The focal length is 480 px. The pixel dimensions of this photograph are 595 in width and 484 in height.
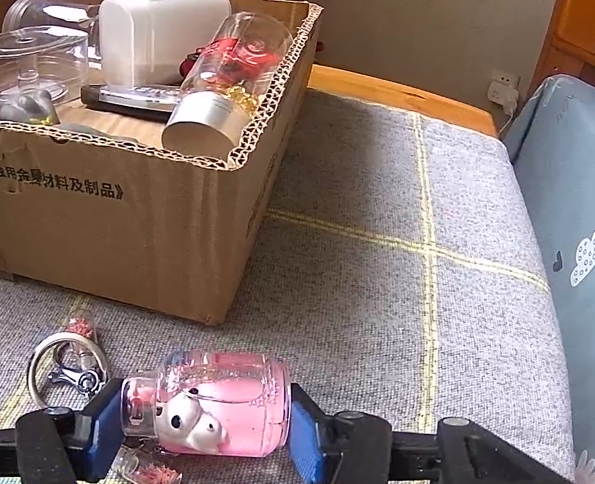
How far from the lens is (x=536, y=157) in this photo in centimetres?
100.3

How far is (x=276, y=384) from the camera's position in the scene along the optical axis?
12.4 cm

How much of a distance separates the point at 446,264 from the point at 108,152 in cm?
17.3

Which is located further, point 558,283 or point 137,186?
point 558,283

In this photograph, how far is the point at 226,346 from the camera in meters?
0.178

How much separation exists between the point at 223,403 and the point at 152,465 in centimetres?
4.2

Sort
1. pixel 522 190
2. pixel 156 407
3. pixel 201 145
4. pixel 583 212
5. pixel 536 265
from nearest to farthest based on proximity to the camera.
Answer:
pixel 156 407
pixel 201 145
pixel 536 265
pixel 583 212
pixel 522 190

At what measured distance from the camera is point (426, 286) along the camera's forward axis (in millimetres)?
223

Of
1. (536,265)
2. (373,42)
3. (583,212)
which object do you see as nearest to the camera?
(536,265)

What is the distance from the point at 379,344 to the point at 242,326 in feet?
0.187

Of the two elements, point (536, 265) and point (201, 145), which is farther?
point (536, 265)

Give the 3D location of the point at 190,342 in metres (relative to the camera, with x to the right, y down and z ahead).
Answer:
(-0.040, 0.039, 0.177)

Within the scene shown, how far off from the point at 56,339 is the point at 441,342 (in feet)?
0.514

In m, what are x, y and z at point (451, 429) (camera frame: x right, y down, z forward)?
(0.033, 0.037, 0.090)

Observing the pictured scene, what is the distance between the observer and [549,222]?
0.867 m

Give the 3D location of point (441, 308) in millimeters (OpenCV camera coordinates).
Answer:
(67, 29, 214)

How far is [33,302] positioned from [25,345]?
23mm

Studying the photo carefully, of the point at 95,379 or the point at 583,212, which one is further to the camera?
the point at 583,212

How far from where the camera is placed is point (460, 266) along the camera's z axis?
23.8 cm

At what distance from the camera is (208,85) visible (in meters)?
0.218

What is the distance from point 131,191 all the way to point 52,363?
7.6 cm

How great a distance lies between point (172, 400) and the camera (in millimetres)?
116

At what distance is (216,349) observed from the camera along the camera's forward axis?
17.7 cm
